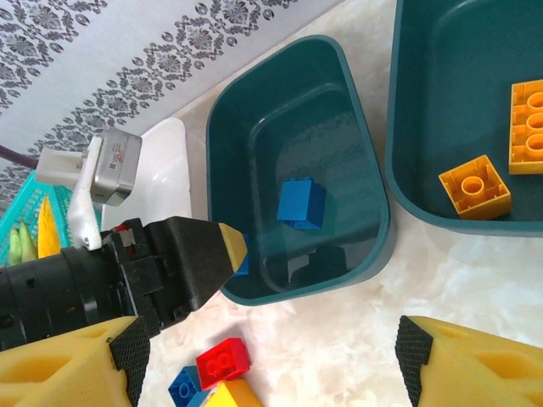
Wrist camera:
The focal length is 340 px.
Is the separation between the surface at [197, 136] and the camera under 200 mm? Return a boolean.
False

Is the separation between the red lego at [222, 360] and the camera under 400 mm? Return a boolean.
True

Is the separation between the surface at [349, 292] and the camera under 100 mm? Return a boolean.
False

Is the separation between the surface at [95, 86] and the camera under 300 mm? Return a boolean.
False

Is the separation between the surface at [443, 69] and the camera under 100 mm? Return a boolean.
False

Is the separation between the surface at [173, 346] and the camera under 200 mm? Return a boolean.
False

